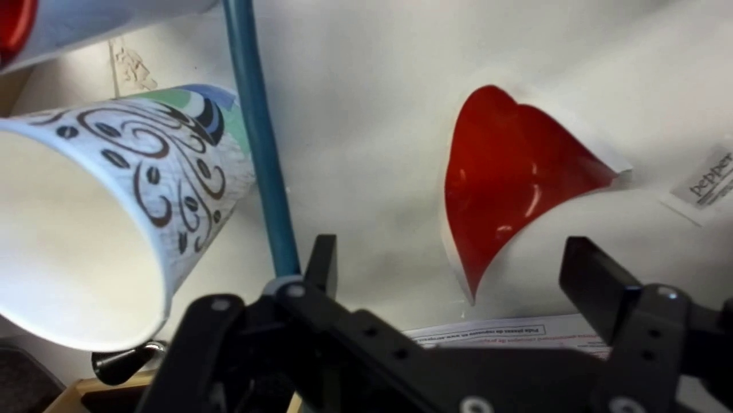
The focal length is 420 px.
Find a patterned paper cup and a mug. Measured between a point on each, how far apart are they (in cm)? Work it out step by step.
Patterned paper cup: at (131, 166), depth ≈ 12.9 cm
Mug: at (169, 164), depth ≈ 14.4 cm
Gap in the image plane ≈ 0.5 cm
Depth gap = 14.4 − 12.9 = 1.5 cm
Straight-line distance = √(gap in the image plane² + depth gap²) = √(0.5² + 1.5²) = 1.6 cm
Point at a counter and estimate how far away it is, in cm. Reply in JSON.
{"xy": [367, 143], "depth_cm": 22.1}
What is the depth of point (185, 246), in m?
0.144
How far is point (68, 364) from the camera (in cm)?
36.7
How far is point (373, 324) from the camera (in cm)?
9.3
